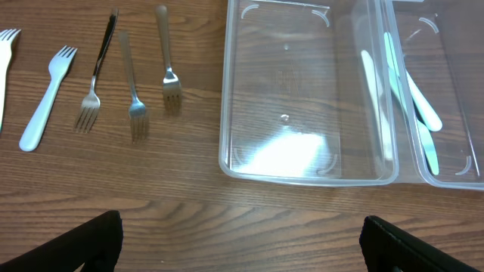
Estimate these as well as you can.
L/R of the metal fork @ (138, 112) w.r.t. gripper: left
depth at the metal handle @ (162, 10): 38.6 centimeters
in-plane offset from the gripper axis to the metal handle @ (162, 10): 12.8 centimeters to the left, then 8.1 centimeters up
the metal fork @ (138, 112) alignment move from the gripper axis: 14.4 centimeters to the left, then 4.7 centimeters down
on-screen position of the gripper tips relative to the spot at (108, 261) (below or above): above
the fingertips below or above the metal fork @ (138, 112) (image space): below
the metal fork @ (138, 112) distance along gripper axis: 24.8 centimeters
